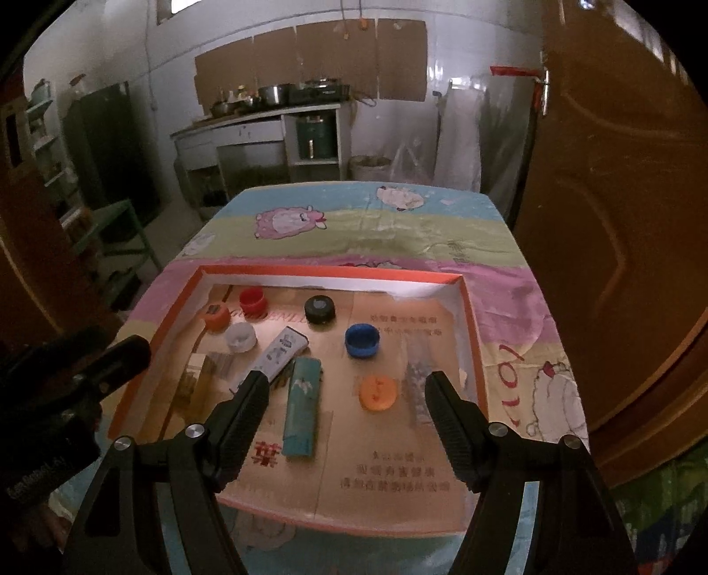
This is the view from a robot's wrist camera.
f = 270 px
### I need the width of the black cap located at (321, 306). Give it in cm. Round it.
3 centimeters

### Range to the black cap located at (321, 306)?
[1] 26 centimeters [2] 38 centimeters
1

